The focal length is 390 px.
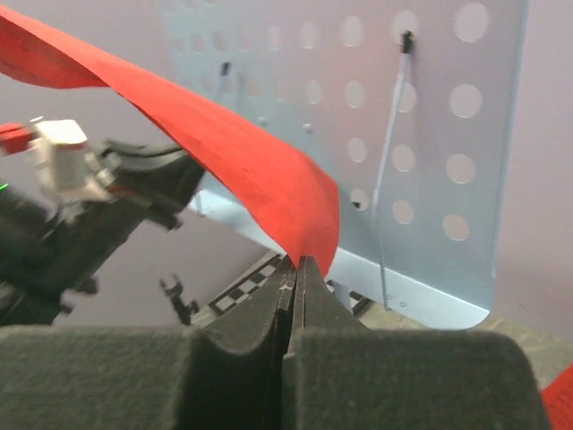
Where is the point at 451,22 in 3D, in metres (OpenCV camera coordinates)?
(0.094, -0.109, 0.212)

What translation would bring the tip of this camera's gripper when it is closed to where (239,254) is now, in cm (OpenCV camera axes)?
(-13.6, 9.5, 97.1)

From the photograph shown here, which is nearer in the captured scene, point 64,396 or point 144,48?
point 64,396

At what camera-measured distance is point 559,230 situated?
0.620 meters

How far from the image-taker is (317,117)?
0.328m

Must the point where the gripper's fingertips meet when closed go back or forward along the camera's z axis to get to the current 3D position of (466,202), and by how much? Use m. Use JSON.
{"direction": "forward", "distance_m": 0.093}

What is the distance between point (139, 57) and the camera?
0.805 meters

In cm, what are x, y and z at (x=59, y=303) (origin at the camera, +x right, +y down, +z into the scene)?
(-22.0, 8.6, 39.1)

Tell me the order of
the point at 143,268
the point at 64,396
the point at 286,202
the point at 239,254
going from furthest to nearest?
the point at 239,254, the point at 143,268, the point at 286,202, the point at 64,396

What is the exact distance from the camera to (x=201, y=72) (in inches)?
17.20

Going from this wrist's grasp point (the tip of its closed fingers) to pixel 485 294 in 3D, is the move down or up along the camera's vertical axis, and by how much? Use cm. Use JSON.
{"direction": "down", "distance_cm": 3.7}

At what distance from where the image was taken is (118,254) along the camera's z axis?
2.788 ft

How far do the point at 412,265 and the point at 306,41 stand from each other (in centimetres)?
19.6

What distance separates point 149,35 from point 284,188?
81.2 cm

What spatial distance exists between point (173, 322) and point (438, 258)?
0.852 metres

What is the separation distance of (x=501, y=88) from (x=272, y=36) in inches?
7.95

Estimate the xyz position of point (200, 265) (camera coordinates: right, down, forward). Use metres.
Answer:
(-0.219, 0.131, 1.023)

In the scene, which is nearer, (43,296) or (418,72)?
(418,72)

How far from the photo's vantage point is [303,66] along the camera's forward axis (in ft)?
1.048

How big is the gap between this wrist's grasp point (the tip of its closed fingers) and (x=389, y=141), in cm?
15.8

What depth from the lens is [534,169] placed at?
1.971 feet

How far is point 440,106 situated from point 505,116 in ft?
0.133

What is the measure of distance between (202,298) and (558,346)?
818mm

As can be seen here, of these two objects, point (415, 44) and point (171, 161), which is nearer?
point (415, 44)

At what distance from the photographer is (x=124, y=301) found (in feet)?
2.902

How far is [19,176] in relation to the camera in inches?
27.12

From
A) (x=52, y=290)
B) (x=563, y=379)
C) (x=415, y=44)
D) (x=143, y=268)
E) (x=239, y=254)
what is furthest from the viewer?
(x=239, y=254)
